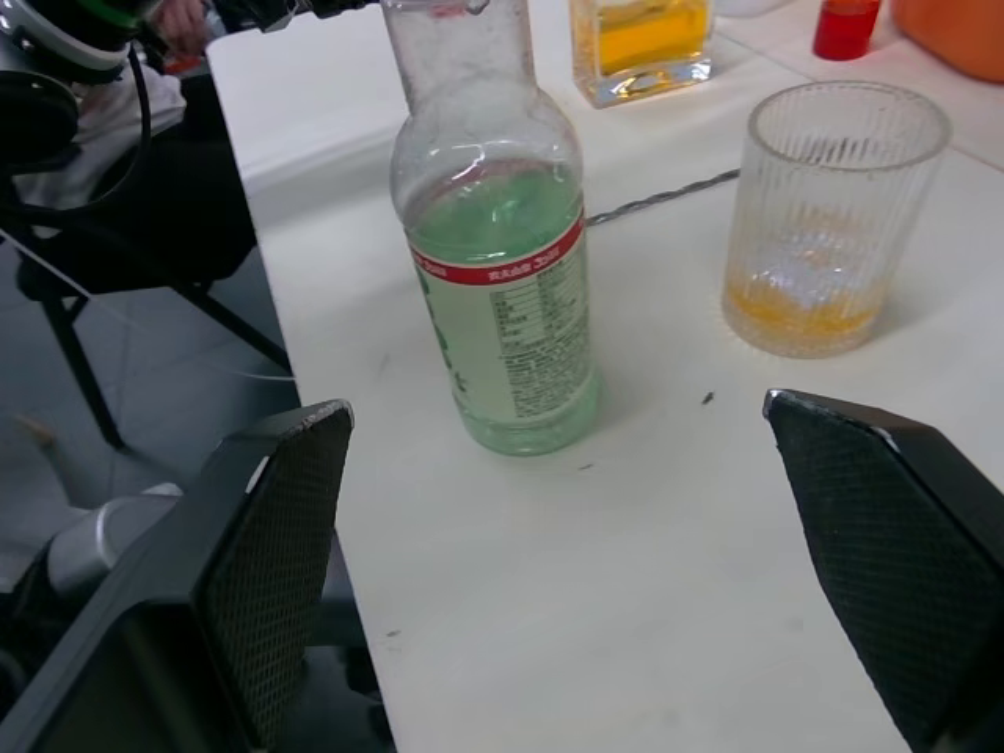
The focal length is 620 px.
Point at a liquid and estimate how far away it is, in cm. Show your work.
Position in the image: (639, 47)
Endpoints: (574, 53), (705, 53)
Apparent size = 705 - 574 = 131 px
Real size ≈ 9.1 cm
Distance from the camera = focal length * real size / apparent size = 620 * 9.1 / 131 = 43.1 cm
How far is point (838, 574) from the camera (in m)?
0.082
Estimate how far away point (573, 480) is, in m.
0.247
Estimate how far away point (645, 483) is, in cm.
24.2
